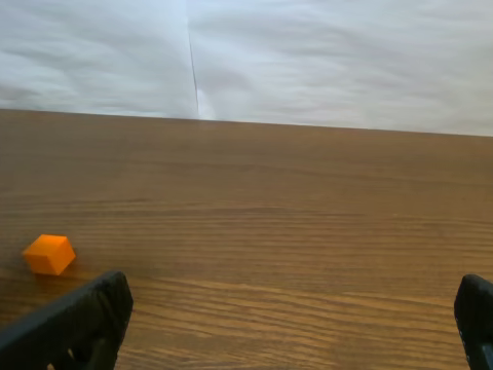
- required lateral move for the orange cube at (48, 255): left
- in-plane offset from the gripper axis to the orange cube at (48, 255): left: 0.229 m, then down: 0.127 m
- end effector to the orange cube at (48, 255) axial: 0.165 m
